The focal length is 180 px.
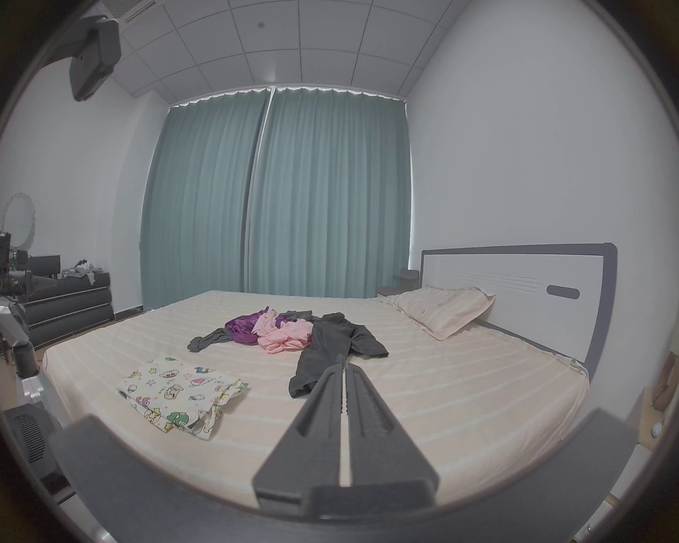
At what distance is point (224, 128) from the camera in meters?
1.601

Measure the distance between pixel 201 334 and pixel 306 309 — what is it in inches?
25.75

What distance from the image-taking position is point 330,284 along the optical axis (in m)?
1.896

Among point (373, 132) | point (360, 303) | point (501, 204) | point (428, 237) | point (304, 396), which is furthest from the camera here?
point (373, 132)

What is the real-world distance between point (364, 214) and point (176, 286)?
2.344m

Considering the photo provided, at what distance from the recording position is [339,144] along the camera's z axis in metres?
1.779

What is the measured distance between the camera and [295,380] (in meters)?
0.415

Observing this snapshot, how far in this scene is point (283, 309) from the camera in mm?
1139

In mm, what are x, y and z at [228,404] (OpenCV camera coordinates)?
(-256, 307, 325)

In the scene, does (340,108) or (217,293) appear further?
(340,108)

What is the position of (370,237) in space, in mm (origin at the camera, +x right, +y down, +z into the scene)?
(329, -372, 1913)

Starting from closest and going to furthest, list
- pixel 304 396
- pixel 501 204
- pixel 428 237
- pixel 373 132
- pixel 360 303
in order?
pixel 304 396 → pixel 501 204 → pixel 360 303 → pixel 428 237 → pixel 373 132

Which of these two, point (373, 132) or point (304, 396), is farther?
point (373, 132)

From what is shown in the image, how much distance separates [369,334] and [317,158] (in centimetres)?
184.4

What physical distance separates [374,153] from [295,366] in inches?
84.20

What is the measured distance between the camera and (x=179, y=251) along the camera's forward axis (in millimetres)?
1698

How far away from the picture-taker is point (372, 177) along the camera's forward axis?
6.057ft

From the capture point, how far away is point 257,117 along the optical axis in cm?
163.7

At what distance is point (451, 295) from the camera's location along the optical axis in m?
1.033

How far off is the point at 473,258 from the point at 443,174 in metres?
0.806

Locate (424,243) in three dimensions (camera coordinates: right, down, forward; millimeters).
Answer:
(828, -281, 1668)

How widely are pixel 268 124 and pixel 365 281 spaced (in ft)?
6.937

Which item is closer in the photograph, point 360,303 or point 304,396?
point 304,396
